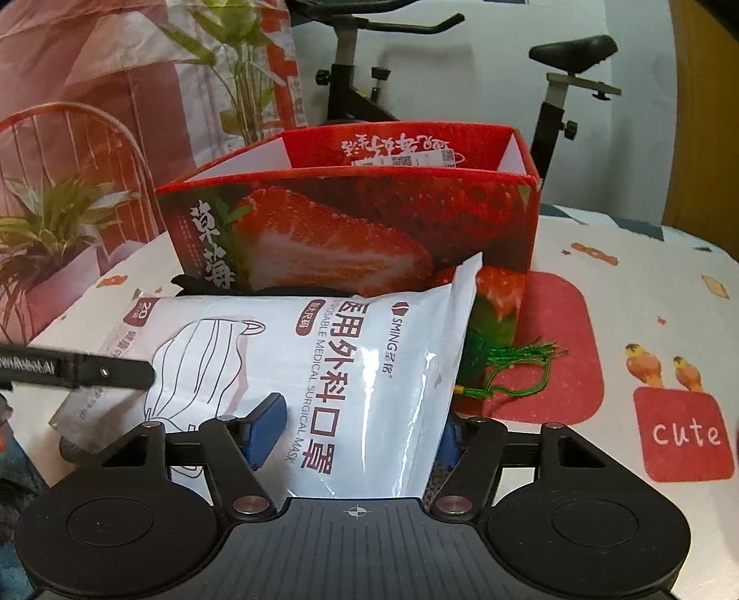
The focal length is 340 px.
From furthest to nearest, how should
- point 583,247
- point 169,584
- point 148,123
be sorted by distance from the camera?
1. point 148,123
2. point 583,247
3. point 169,584

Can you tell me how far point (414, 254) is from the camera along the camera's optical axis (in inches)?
8.12

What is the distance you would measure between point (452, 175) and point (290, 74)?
2.649 feet

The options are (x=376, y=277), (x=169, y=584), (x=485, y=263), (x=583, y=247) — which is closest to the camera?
(x=169, y=584)

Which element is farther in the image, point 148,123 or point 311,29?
point 311,29

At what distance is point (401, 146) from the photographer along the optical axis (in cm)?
36.7

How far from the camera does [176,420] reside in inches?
5.93

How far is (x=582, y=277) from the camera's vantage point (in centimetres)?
28.8

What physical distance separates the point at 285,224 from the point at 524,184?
6.13 inches

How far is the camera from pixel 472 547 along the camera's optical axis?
44mm

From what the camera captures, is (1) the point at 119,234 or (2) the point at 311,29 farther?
(2) the point at 311,29

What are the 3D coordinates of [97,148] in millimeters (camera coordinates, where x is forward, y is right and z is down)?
(366, -395, -266)

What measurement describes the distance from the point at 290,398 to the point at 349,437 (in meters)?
0.032

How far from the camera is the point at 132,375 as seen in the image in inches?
6.22

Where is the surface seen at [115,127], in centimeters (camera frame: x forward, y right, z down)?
(38.1, -38.0, -30.9)

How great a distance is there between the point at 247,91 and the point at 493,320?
725 millimetres

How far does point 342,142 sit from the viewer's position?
389mm

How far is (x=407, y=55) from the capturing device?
897 mm

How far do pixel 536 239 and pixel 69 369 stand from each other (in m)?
0.442

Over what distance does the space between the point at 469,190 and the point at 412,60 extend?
110.3cm

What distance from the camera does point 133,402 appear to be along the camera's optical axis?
6.26 inches

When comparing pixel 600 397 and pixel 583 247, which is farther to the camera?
pixel 583 247

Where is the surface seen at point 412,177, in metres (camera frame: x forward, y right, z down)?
(0.175, 0.032, -0.079)
